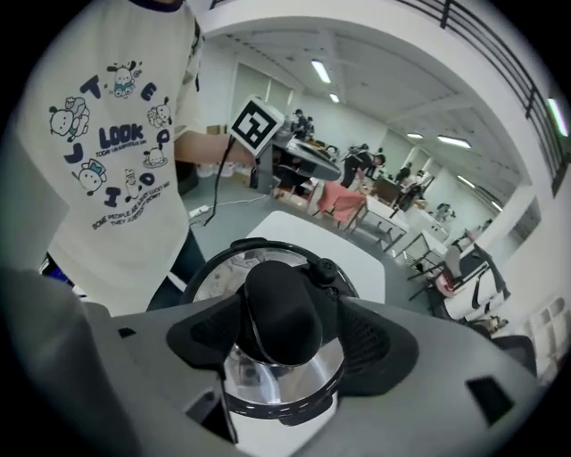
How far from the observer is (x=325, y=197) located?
220.9 centimetres

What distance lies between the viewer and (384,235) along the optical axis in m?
2.09

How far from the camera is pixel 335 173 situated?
0.21 metres

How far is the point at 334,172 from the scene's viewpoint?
0.21 meters

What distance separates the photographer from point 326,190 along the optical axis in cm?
211.6

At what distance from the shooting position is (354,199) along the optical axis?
6.270 ft
